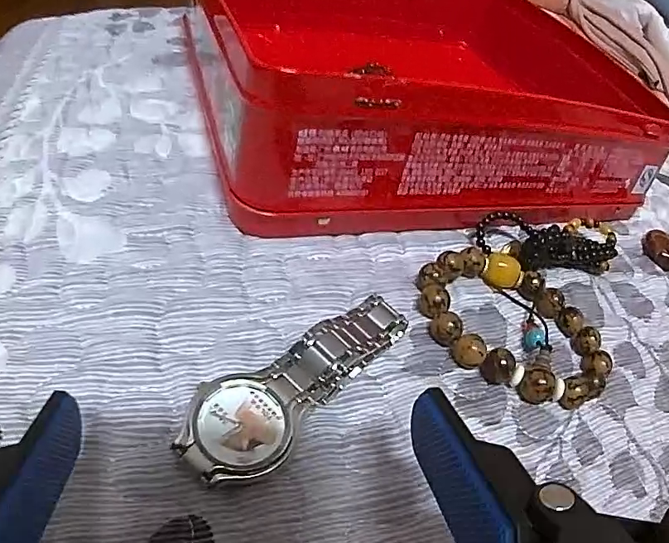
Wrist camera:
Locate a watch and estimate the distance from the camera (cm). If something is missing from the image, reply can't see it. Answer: (247,428), 13 cm
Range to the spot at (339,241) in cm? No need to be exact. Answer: around 20 cm
